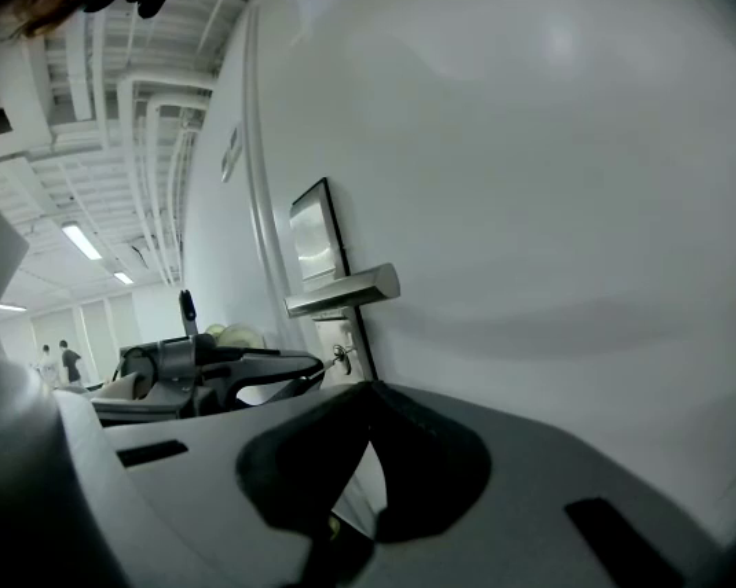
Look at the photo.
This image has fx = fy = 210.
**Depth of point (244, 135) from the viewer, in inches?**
Close to 13.4 inches.

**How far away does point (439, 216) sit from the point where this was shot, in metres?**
Roughly 0.141 metres.

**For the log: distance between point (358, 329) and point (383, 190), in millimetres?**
About 139 millimetres.

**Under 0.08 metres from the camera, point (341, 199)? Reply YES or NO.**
NO.

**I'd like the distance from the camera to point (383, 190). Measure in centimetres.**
Roughly 16.5 centimetres from the viewpoint.

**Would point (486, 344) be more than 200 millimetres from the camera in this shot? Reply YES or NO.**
NO.

